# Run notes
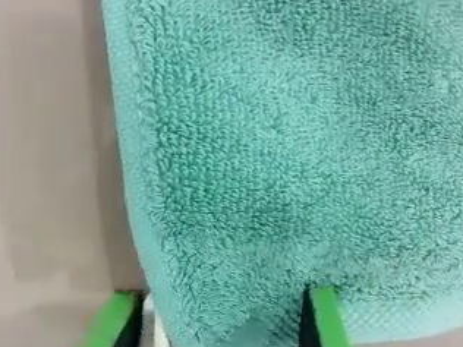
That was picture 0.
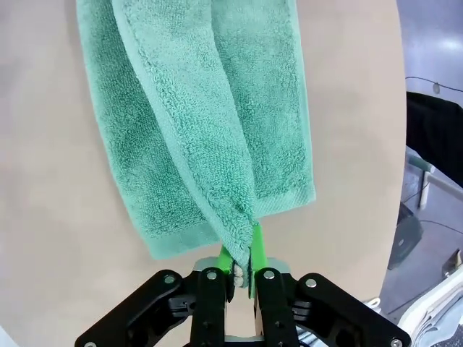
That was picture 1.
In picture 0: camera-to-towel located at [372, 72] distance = 127 millimeters
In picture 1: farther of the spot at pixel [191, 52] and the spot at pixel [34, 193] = the spot at pixel [34, 193]
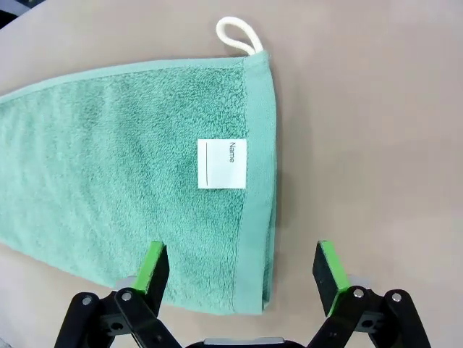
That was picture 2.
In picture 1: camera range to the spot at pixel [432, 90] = 1244 millimeters
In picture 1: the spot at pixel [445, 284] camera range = 440 millimeters
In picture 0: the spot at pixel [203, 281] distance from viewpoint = 138 millimeters
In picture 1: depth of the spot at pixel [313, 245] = 268 millimeters
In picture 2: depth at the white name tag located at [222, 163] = 171 millimeters
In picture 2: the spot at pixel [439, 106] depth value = 139 millimeters
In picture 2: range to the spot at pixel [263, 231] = 169 millimeters
